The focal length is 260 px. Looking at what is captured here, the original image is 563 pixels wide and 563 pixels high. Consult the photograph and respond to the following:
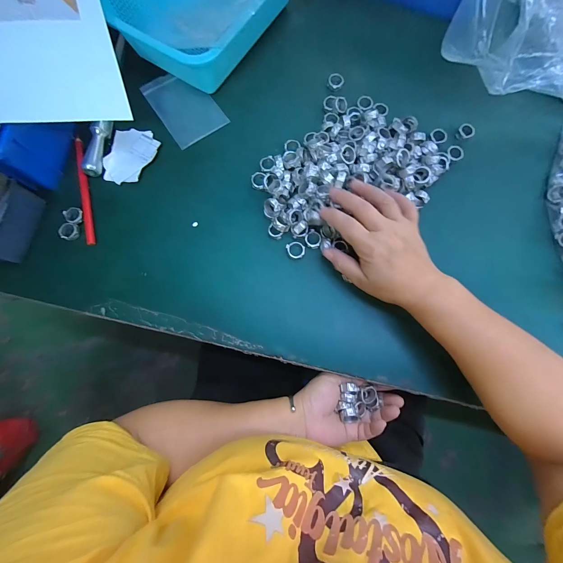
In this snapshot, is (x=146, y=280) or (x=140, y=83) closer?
(x=146, y=280)

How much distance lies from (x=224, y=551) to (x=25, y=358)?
133.3 centimetres

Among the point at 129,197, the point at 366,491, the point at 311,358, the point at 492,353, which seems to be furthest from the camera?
the point at 129,197

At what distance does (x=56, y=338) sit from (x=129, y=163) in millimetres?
961

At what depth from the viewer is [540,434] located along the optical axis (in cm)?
21.6

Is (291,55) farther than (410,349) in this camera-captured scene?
Yes

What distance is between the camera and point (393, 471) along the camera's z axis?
9.33 inches

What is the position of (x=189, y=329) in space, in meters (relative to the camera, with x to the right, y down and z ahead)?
(-0.111, 0.059, 0.317)

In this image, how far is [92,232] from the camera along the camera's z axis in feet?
1.114

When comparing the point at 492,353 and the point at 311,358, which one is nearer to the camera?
the point at 492,353

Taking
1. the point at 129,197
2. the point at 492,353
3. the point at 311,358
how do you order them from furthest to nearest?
1. the point at 129,197
2. the point at 311,358
3. the point at 492,353

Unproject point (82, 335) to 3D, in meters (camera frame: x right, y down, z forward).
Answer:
(-0.765, 0.207, 1.004)

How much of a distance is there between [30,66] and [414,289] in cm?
48.1

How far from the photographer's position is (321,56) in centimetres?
39.1

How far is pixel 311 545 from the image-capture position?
0.562 ft

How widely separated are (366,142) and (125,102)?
0.955ft

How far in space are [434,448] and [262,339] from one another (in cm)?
92.2

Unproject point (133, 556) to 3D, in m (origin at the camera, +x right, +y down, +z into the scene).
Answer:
(-0.076, 0.141, 0.134)

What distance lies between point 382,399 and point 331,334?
108 mm

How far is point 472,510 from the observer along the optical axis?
2.569 ft

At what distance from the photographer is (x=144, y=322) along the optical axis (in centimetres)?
31.9

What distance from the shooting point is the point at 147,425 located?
0.262 meters

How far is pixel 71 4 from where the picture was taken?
290mm
